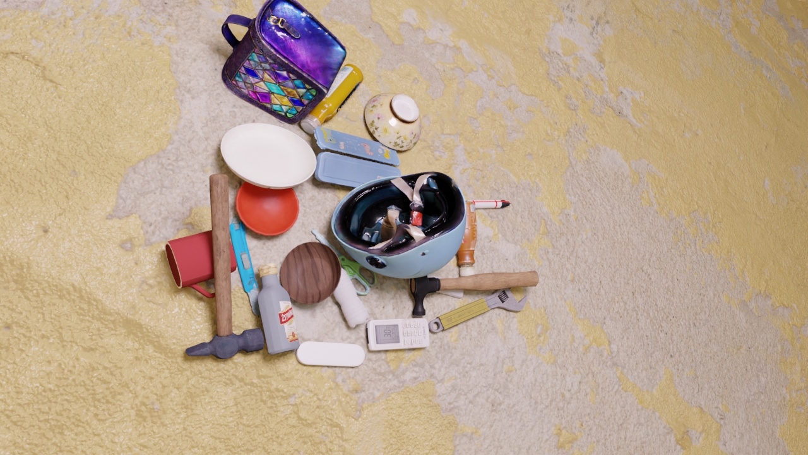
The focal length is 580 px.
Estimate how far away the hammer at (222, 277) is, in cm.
97.9
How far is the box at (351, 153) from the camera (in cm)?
121.9
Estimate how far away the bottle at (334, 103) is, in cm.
124.0
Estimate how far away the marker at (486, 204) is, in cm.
137.4
